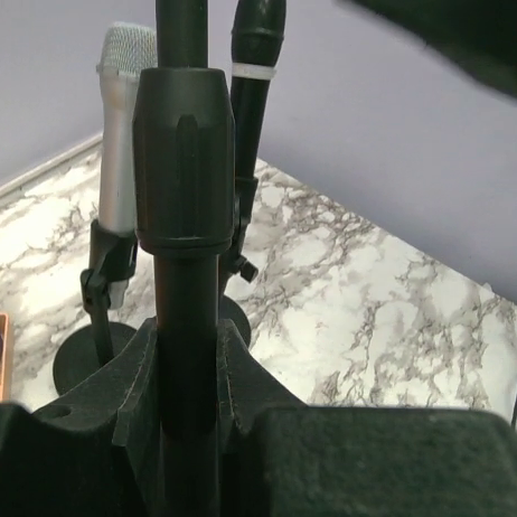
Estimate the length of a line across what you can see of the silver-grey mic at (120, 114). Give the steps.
Actual size ≈ 15.4 cm
Edges: (105, 228), (132, 24)
Apparent size = √((132 - 105)² + (228 - 24)²) = 206 px
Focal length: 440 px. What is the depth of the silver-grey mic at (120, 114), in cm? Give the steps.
Depth = focal length × actual size / apparent size = 440 × 15.4 / 206 = 32.9 cm
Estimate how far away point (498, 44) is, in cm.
12.5
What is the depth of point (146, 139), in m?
0.098
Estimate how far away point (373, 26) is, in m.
0.596
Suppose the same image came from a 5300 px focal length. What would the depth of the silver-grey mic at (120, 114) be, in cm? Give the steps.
Depth = focal length × actual size / apparent size = 5300 × 15.4 / 206 = 396.2 cm
